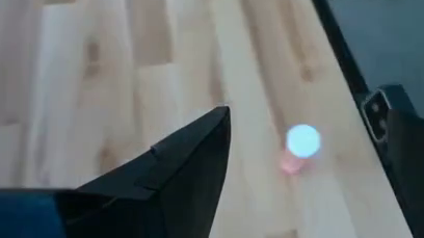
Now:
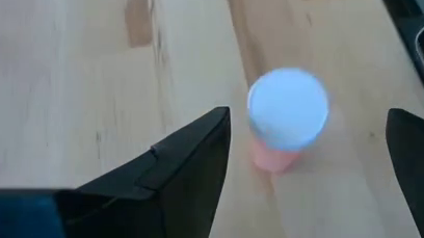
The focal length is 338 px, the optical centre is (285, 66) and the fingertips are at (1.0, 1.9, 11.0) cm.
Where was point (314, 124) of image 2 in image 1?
[315, 147]
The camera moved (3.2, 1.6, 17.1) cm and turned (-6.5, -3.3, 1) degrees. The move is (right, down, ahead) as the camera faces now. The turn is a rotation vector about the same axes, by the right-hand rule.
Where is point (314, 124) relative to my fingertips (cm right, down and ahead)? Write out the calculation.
In image 1: (315, 147)
Lens distortion: small, but there's too little parallax to triangulate reliably
Depth by eye ≈ 10.7 cm
Right of the camera = (x - centre x) × depth / focal length = (314 - 285) × 10.7 / 338 = 0.9 cm
Down from the camera = (y - centre y) × depth / focal length = (124 - 66) × 10.7 / 338 = 1.8 cm
Offset = (right, down, depth) - fingertips = (0.9, 1.8, 10.7) - (1.0, 1.9, 11.0) = (-0.1, -0.1, -0.3) cm
If I closed now, would that point be between the fingertips? yes
